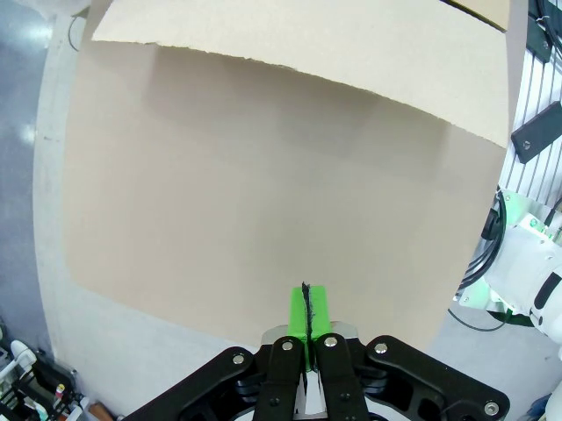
Q1. Can you tell me which is farther away, the spot at pixel (153,296) or the spot at pixel (90,61)? Answer in a sentence.
A1. Of the spot at pixel (153,296) and the spot at pixel (90,61), the one sitting further away is the spot at pixel (153,296).

Q2. Determine whether the spot at pixel (188,363) is positioned farther from the camera than the spot at pixel (284,124). True or false?
A2. true

Q3. For this image, determine the depth of the table at (220,220). Answer in a sentence.
A3. In camera coordinates, the table at (220,220) has a depth of 39.5 cm.

Q4. How far off is the spot at pixel (226,74) from whoever took this picture? Answer in a sentence.
A4. Along the camera's viewing axis, the spot at pixel (226,74) is 34.5 cm out.

Q5. Please tell me the depth of the spot at pixel (270,257) as seen from the camera. Answer in a sentence.
A5. Relative to the camera, the spot at pixel (270,257) sits at a depth of 40.2 cm.

